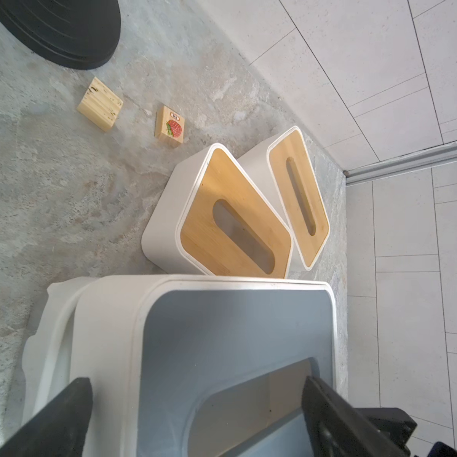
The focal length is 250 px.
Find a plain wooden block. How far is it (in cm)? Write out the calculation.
Location: (99, 105)
Opposite edges: (89, 119), (111, 91)
Size in pixels = sqrt((111 - 89)^2 + (119 - 91)^2) = 36 px
Real size: about 3.2 cm
Depth = focal length * real size / size in pixels = 250 * 3.2 / 36 = 22.2 cm
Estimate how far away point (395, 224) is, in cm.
64.2
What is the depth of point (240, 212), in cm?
27.2
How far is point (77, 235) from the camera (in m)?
0.21
